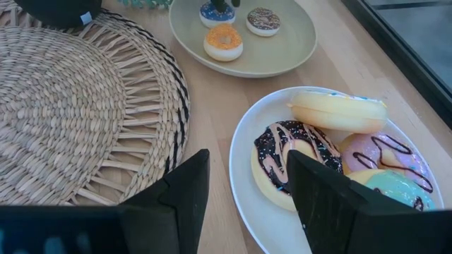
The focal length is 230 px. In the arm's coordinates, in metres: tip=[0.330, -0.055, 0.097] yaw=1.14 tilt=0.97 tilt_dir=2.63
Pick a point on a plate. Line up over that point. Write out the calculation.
Plate: at (273, 225)
Where the gripper would land: (222, 218)
Offset right in the picture ≈ 0.042 m
Offset up in the picture ≈ -0.007 m
Picture right, in the arm's axes = (cos(yaw), sin(yaw)) = (cos(1.14), sin(1.14)) = (0.418, 0.909)
Picture up, in the arm's axes = (-sin(yaw), cos(yaw)) = (-0.909, 0.418)
Move = offset right · picture right + offset up · picture up = 0.042 · (0.418, 0.909) + (-0.007) · (-0.909, 0.418) = (0.024, 0.035) m
Target = tip + move = (0.330, -0.055) + (0.024, 0.035) = (0.354, -0.020) m
Length of the move = √(0.024² + 0.035²) = 0.042 m
Lined up before the move (within 0.02 m)? 0.042 ≥ 0.02, so no
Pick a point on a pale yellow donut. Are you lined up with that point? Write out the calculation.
Pale yellow donut: at (333, 111)
Where the gripper would land: (222, 218)
Offset right in the picture ≈ 0.085 m
Offset up in the picture ≈ 0.071 m
Picture right, in the arm's axes = (cos(yaw), sin(yaw)) = (cos(1.14), sin(1.14)) = (0.418, 0.909)
Picture up, in the arm's axes = (-sin(yaw), cos(yaw)) = (-0.909, 0.418)
Move = offset right · picture right + offset up · picture up = 0.085 · (0.418, 0.909) + 0.071 · (-0.909, 0.418) = (-0.029, 0.107) m
Target = tip + move = (0.330, -0.055) + (-0.029, 0.107) = (0.301, 0.052) m
Length of the move = √((-0.029)² + 0.107²) = 0.111 m
Lined up (within 0.02 m)? 0.111 ≥ 0.02, so no
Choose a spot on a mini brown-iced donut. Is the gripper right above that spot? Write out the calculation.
Mini brown-iced donut: at (289, 135)
Where the gripper would land: (222, 218)
Offset right in the picture ≈ 0.057 m
Offset up in the picture ≈ 0.066 m
Picture right, in the arm's axes = (cos(yaw), sin(yaw)) = (cos(1.14), sin(1.14)) = (0.418, 0.909)
Picture up, in the arm's axes = (-sin(yaw), cos(yaw)) = (-0.909, 0.418)
Move = offset right · picture right + offset up · picture up = 0.057 · (0.418, 0.909) + 0.066 · (-0.909, 0.418) = (-0.036, 0.079) m
Target = tip + move = (0.330, -0.055) + (-0.036, 0.079) = (0.294, 0.024) m
Length of the move = √((-0.036)² + 0.079²) = 0.087 m
Lined up (within 0.02 m)? 0.087 ≥ 0.02, so no
